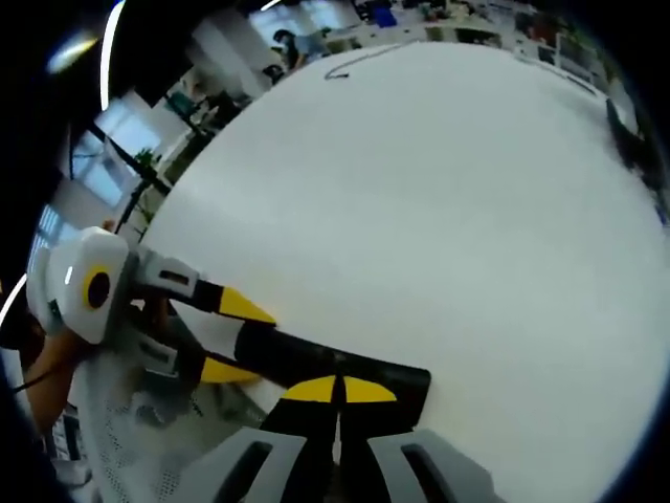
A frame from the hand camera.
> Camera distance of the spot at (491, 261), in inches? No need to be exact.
In this image, the depth of the spot at (491, 261) is roughly 5 in.
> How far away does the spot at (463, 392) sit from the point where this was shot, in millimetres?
In this image, the depth of the spot at (463, 392) is roughly 109 mm.
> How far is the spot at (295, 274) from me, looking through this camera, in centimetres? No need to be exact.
The spot at (295, 274) sits 20 cm from the camera.
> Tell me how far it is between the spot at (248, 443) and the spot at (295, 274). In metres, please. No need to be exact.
Between the spot at (248, 443) and the spot at (295, 274), the distance is 0.16 m.
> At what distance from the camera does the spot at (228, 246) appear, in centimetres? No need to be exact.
The spot at (228, 246) sits 26 cm from the camera.
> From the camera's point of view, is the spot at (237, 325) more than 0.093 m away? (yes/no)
Yes
